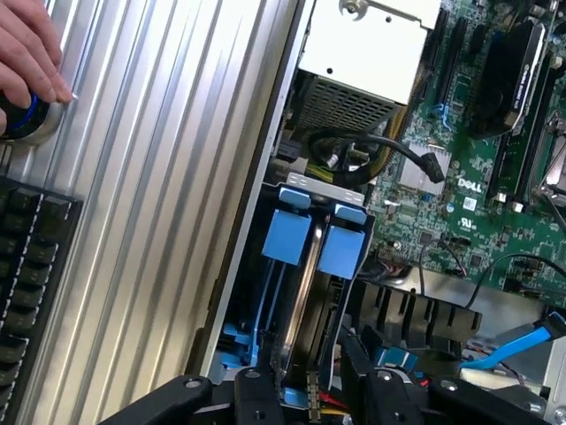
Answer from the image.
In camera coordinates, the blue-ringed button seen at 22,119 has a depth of 0.291 metres.
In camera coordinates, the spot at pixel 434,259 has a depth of 0.346 metres.
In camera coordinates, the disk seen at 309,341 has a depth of 0.196 metres.
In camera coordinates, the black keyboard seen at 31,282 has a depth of 0.291 metres.
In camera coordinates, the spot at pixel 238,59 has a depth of 0.344 metres.
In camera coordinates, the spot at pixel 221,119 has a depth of 0.342 metres.
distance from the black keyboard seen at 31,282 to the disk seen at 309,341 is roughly 0.247 metres
